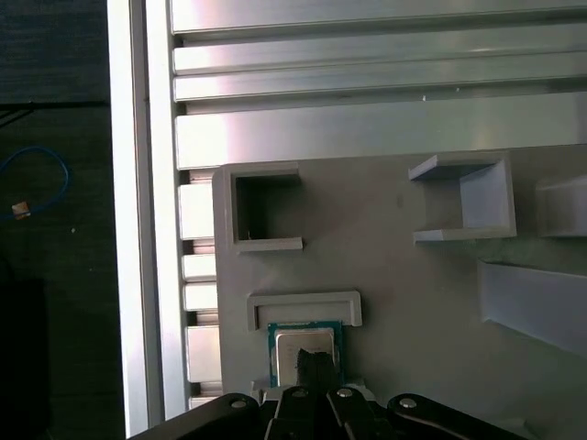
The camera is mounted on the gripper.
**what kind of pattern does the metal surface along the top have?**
long parallel grooves

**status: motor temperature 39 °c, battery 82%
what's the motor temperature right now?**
the motor temperature is 39 °c.

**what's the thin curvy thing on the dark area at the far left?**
it's a blue cable.

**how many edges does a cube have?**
a cube has 12 edges.

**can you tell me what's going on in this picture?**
a dark gripper is reaching over a computer chip on a gray plate with raised holders, which sits on a grooved metal table.

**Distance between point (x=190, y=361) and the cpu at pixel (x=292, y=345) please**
About 0.064 metres, straight-line.

